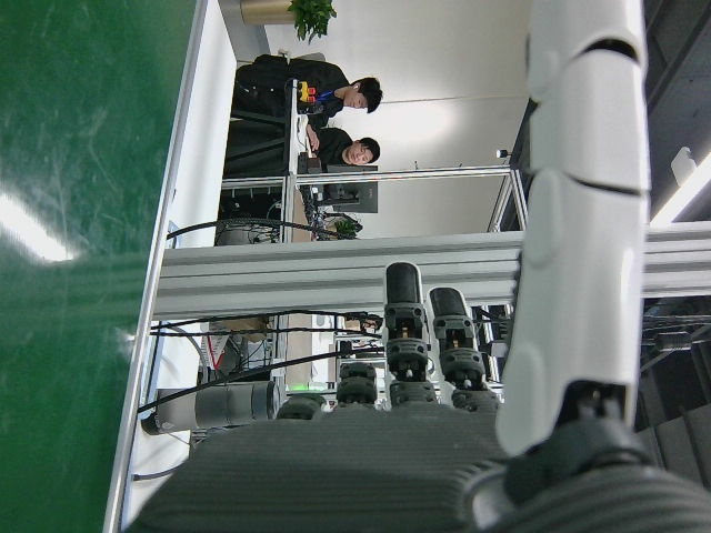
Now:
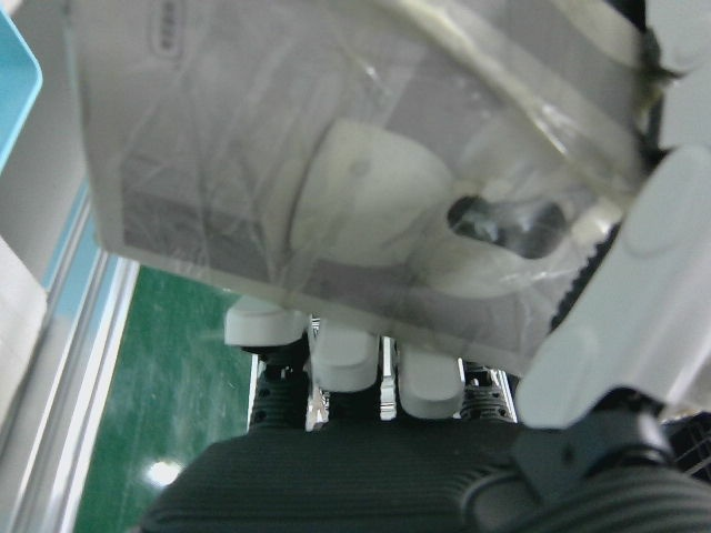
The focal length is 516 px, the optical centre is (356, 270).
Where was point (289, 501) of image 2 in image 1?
moved
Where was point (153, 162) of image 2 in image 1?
out of view
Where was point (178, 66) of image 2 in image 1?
out of view
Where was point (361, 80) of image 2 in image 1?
out of view
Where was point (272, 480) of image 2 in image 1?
moved
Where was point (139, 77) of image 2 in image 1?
out of view
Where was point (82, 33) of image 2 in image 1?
out of view
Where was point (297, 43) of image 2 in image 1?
out of view
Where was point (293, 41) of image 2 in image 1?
out of view
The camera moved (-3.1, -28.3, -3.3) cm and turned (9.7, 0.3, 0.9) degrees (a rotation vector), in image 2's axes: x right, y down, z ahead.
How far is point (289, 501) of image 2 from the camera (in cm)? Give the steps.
In image 1: it moved, so can't triangulate
Depth ≈ 12.0 cm
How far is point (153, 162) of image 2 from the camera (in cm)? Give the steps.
In image 1: out of view, so can't triangulate
Depth ≈ 15.8 cm
